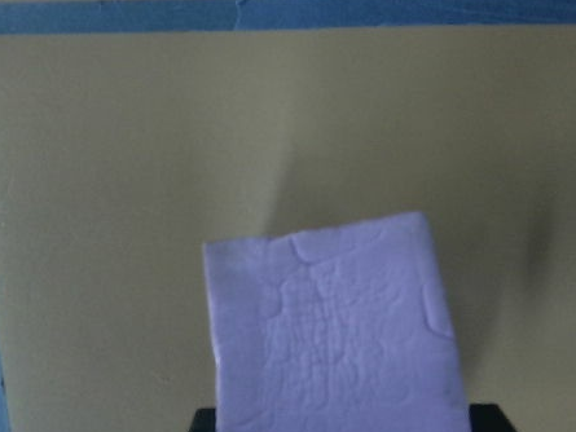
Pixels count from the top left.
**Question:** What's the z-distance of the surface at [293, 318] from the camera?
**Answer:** 14.8 centimeters.

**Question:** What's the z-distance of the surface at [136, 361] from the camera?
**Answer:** 21.9 centimeters.

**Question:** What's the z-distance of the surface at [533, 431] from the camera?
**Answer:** 20.8 centimeters.

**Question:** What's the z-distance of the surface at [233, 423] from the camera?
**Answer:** 14.0 centimeters.

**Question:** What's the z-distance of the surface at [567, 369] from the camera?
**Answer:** 20.1 centimeters.

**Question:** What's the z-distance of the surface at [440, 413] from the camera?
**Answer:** 13.8 centimeters.

